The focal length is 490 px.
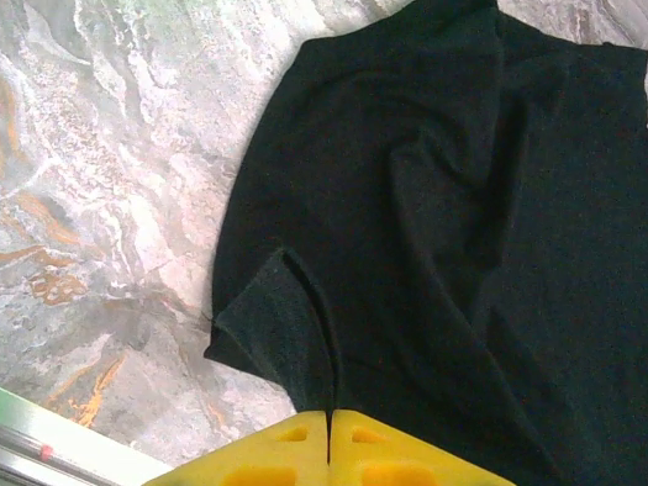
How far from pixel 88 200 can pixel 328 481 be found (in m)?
0.230

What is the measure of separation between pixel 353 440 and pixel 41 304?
0.714 feet

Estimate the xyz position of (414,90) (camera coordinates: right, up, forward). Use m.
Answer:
(0.062, 0.105, 0.338)

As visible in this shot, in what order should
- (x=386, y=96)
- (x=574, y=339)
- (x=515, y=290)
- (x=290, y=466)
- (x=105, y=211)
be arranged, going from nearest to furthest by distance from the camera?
(x=290, y=466) → (x=105, y=211) → (x=386, y=96) → (x=515, y=290) → (x=574, y=339)

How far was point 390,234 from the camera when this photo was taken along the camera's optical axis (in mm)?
333

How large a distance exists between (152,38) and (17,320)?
0.165 meters

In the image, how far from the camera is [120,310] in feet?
0.843

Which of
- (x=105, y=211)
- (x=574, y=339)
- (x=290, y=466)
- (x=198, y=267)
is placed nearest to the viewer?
(x=290, y=466)

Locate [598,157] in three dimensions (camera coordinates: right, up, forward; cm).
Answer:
(27.3, 8.5, 48.2)

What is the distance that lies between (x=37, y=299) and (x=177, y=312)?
2.75 inches

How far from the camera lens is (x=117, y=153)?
259mm

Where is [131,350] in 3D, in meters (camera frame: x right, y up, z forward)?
(-0.104, -0.059, 0.259)

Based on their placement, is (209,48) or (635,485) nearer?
(209,48)

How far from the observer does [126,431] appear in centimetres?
25.6

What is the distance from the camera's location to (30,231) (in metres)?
0.237

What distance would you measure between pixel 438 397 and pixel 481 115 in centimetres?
20.9

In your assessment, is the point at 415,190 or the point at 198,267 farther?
the point at 415,190

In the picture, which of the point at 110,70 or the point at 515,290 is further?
the point at 515,290

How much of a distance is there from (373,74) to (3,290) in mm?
250

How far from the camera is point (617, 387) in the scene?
0.498 m

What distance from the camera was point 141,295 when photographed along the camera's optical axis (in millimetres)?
263

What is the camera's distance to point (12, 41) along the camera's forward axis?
23.6 centimetres

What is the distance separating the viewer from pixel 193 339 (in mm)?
277
